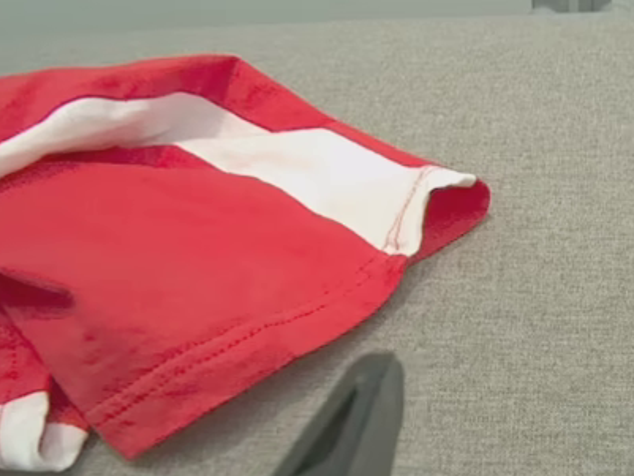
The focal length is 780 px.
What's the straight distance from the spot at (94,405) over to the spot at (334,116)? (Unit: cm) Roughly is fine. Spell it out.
Eighteen centimetres
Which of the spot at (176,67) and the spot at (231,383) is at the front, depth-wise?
The spot at (231,383)
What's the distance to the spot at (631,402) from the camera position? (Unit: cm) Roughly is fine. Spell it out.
Twenty centimetres
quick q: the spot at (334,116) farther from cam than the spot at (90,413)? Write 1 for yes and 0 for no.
1
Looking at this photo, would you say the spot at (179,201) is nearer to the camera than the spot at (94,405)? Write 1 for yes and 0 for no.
0
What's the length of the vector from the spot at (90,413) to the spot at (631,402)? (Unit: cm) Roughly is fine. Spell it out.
Fifteen centimetres
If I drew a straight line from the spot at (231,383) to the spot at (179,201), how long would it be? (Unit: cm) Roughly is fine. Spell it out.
Eight centimetres
